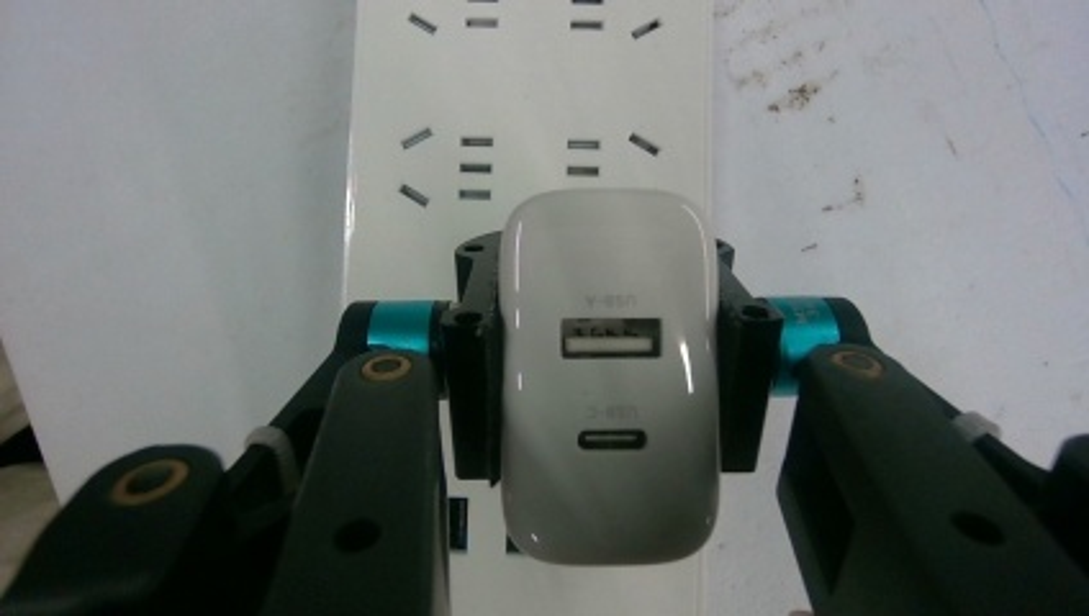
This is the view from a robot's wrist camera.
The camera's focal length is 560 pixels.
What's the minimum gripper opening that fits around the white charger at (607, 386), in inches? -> I'd put it at 1.3 in.
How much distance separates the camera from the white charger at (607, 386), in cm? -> Roughly 8.4 cm.
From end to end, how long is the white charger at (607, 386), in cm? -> Roughly 5.7 cm.
